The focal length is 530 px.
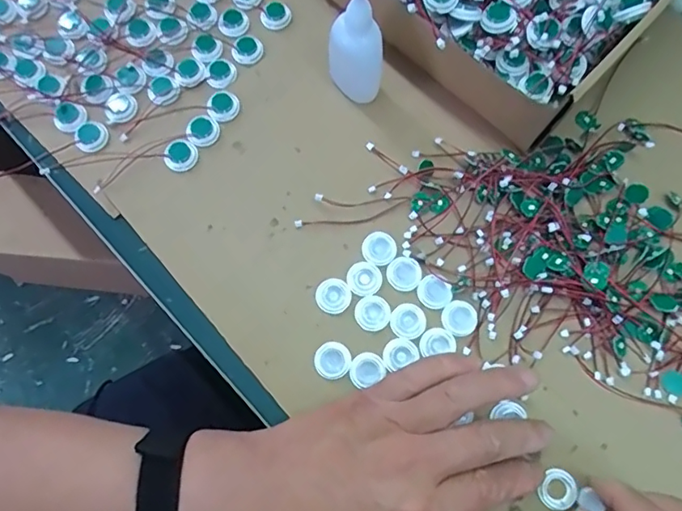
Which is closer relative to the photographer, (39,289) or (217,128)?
(217,128)

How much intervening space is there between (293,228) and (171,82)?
0.142 meters

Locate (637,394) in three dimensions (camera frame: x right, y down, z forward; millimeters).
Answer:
(186, 87, 333)

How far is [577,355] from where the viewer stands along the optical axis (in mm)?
339

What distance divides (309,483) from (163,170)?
22.8cm

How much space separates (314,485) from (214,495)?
0.050 metres

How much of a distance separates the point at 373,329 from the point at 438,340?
0.042 metres

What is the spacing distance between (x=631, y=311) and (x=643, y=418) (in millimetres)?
66

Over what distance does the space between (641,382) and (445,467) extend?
15.1 cm

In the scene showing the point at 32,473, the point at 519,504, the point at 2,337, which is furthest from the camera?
the point at 2,337

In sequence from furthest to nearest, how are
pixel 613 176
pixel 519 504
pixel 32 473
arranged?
1. pixel 613 176
2. pixel 519 504
3. pixel 32 473

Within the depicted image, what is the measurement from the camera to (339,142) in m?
0.379

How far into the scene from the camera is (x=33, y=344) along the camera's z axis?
3.485ft

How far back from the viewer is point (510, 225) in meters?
0.357

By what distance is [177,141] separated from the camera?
37.1 centimetres

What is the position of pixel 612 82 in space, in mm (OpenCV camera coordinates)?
(199, -127, 390)

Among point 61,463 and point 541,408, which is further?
point 541,408

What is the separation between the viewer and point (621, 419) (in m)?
0.331

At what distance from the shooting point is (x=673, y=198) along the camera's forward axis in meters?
0.362

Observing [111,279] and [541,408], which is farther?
[111,279]

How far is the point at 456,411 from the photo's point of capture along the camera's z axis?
0.285m

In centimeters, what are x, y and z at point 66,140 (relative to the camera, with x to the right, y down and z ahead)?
(-19.3, -8.1, 37.4)

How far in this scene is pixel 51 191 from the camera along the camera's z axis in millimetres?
891
